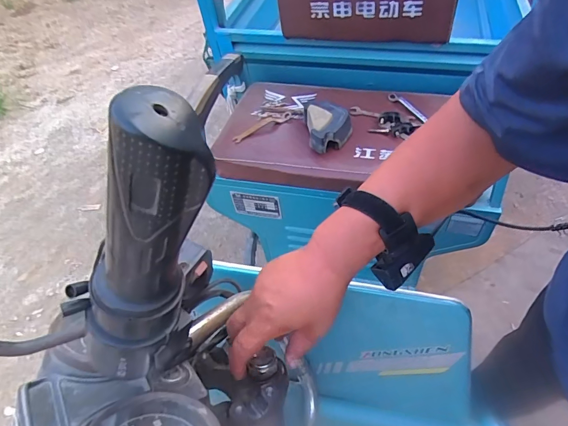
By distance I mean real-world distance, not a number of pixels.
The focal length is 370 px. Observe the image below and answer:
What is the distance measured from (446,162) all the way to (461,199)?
0.045 metres

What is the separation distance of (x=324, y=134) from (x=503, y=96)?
51.6cm

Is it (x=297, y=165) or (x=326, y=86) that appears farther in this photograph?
(x=326, y=86)

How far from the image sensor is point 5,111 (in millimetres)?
2181

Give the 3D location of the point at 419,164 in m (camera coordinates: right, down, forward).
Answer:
(0.127, -0.045, 0.335)

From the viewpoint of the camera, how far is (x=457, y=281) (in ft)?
4.056

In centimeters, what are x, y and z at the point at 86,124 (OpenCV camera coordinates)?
(-102.1, -46.3, 206.0)

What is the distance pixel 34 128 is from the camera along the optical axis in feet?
6.850

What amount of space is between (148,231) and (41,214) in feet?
6.000

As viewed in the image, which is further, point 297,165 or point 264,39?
point 264,39

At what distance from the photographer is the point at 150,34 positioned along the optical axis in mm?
2555

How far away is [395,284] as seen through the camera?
380mm

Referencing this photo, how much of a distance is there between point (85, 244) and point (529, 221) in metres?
1.771

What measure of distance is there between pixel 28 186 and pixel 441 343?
1.967 meters

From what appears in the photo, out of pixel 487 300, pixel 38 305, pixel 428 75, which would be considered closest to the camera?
pixel 428 75

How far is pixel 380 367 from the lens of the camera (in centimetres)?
50.3

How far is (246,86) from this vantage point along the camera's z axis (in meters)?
1.035

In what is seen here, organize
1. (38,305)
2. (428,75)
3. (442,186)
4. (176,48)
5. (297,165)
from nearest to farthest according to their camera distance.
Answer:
(442,186) → (297,165) → (428,75) → (38,305) → (176,48)

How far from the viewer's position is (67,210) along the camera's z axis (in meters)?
1.710

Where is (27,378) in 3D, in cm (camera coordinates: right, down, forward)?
(-79.8, 51.8, 125.4)

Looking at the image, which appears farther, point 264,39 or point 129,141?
point 264,39

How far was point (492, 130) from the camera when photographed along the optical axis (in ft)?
0.974

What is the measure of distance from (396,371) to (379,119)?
0.565 metres
